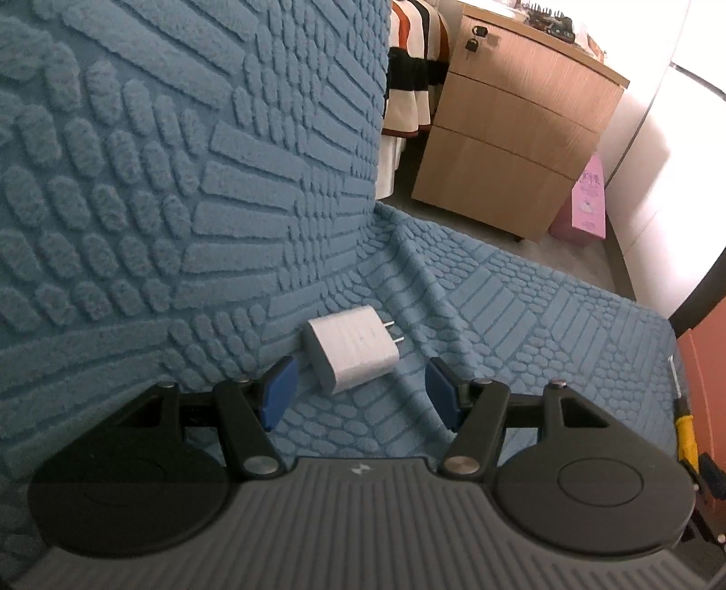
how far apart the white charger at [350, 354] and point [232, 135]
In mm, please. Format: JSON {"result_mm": 127}
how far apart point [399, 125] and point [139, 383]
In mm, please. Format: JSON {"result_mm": 536}
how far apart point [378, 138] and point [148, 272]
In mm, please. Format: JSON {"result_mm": 199}
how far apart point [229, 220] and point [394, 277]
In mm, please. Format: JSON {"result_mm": 166}
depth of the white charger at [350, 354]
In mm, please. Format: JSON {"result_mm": 182}
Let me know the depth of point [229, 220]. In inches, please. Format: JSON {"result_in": 4.2}
